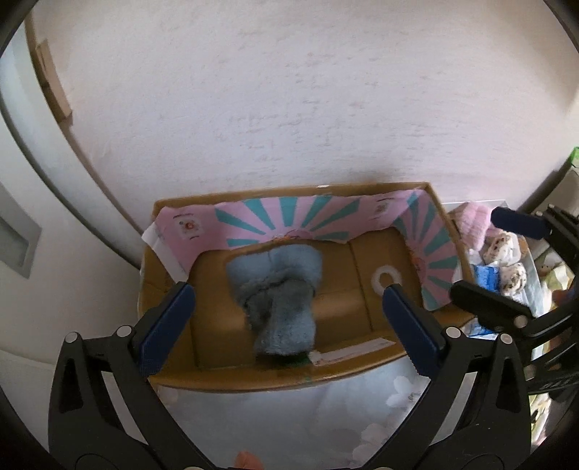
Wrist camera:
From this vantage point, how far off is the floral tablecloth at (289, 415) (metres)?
0.211 meters
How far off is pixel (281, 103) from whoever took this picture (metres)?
0.161 meters
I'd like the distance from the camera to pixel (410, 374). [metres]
0.230 meters
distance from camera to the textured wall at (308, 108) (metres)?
0.166 meters
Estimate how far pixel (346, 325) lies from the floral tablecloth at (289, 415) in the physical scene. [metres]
0.141 meters
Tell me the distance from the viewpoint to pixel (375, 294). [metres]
0.291 meters
